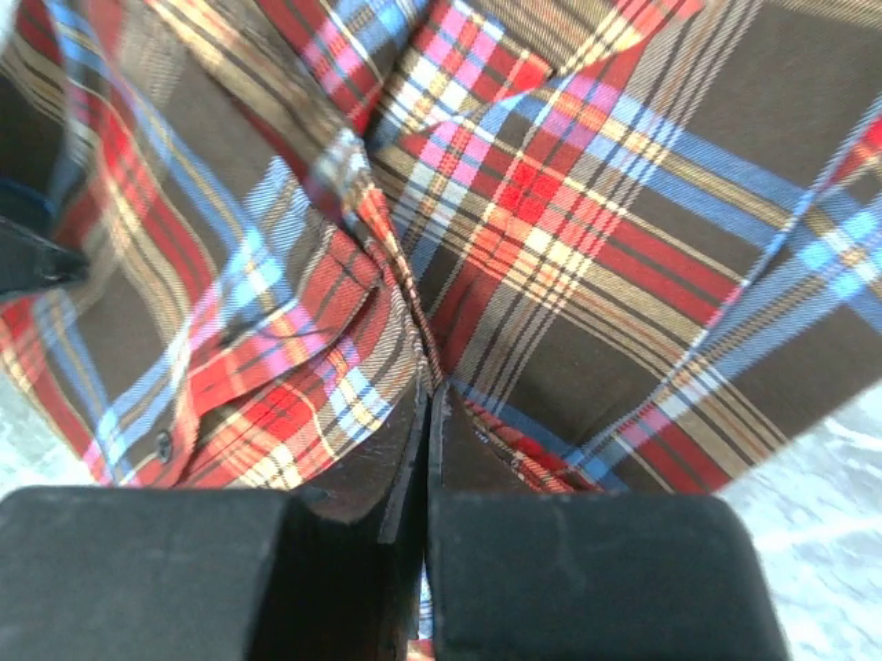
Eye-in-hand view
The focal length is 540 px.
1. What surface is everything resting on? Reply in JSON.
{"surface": "pale grey-white, marble-like surface"}
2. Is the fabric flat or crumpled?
Crumpled, with loose folds
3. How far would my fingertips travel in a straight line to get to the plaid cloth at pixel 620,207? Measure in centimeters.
8.5 cm
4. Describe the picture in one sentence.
A dark gripper holds part of a crumpled plaid garment in red, blue, black and cream, lying on a pale marbled surface.
